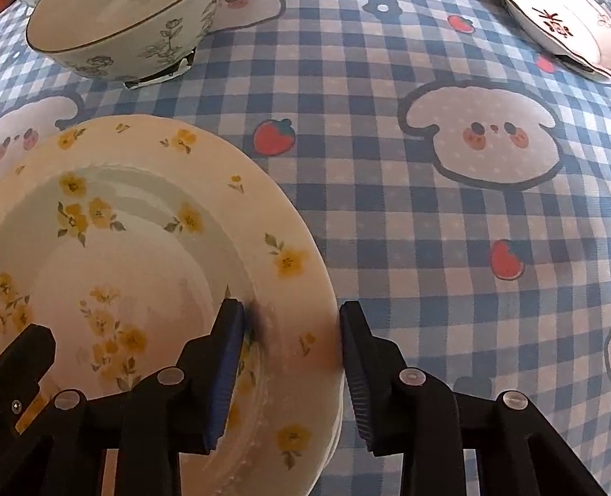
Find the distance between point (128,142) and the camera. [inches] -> approximately 5.0 in
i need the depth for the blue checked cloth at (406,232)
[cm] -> approximately 16.6 cm
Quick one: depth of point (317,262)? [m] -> approximately 0.116 m
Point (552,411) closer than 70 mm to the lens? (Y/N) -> N
